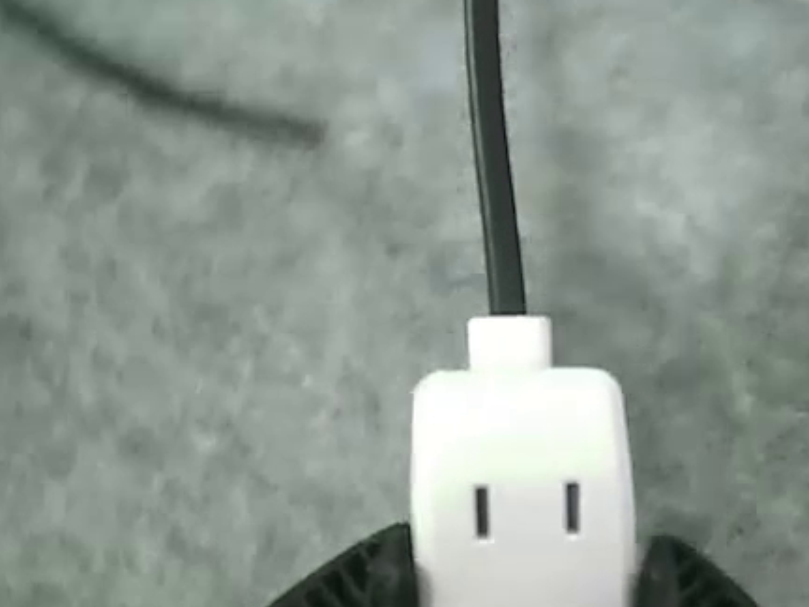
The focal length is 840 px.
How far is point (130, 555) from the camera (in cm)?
15.3
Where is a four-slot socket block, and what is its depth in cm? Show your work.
Position in the image: (515, 461)
Edges: (411, 531), (633, 523)
Size in pixels = √((633 − 411)² + (531 − 523)²) = 222 px
Real size ≈ 3.2 cm
Distance from the camera = focal length × real size / size in pixels = 840 × 3.2 / 222 = 12.1 cm
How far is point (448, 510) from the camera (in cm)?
11.9
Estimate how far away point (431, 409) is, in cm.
11.9
